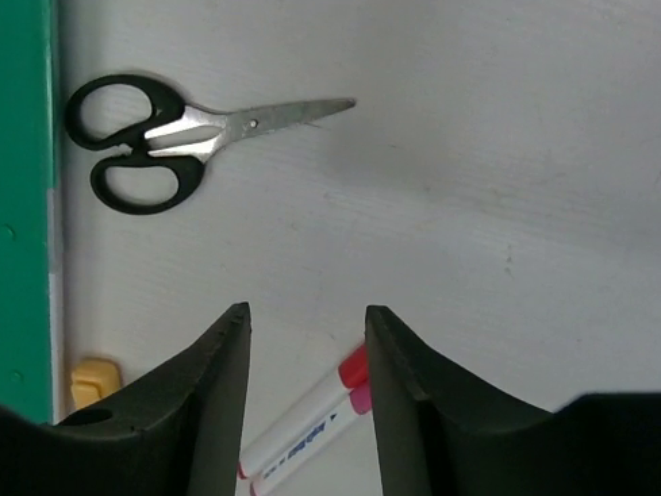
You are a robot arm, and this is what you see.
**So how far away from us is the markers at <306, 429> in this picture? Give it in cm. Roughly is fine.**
About 26 centimeters.

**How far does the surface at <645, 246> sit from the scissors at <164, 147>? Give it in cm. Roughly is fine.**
About 19 centimeters.

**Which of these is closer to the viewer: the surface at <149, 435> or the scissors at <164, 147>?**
The surface at <149, 435>.

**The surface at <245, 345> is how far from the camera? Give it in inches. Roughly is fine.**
About 5 inches.

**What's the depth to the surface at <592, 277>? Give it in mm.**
About 213 millimeters.

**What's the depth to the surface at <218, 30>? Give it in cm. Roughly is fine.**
About 19 centimeters.

